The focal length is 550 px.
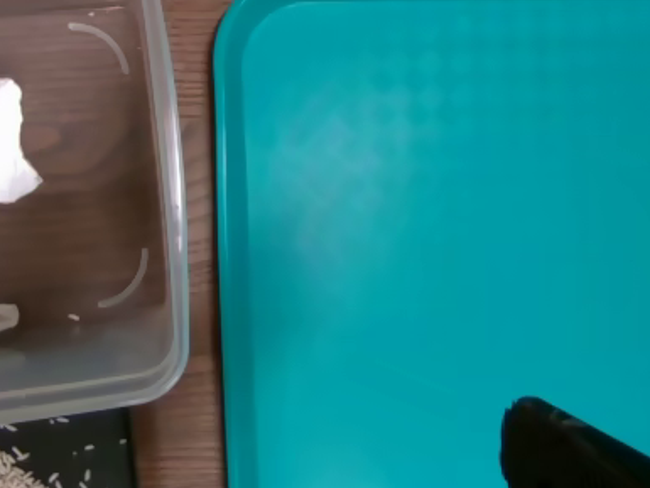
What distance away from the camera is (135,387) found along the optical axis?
0.184 metres

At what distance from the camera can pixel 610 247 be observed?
32.9cm

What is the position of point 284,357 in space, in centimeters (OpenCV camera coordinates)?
(-2.2, 6.0, 29.4)

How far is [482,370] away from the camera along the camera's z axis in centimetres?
31.7

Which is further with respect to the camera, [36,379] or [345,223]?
[345,223]

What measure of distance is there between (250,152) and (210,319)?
0.090m

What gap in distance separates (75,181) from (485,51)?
0.747 feet

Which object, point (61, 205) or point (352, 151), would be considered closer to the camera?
point (61, 205)

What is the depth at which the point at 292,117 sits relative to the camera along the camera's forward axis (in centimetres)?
28.6

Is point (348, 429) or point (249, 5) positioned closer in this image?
point (249, 5)

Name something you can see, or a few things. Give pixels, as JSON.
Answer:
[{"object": "clear tub", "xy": [166, 259]}]

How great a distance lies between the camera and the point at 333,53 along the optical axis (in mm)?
288

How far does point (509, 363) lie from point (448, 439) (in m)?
0.053

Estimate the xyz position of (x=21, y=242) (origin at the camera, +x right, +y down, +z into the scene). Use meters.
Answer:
(-0.155, -0.001, 0.260)

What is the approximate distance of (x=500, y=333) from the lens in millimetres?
318

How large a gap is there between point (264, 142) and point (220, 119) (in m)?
0.029

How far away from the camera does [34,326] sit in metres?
0.263

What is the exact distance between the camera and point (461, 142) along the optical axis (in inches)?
12.06
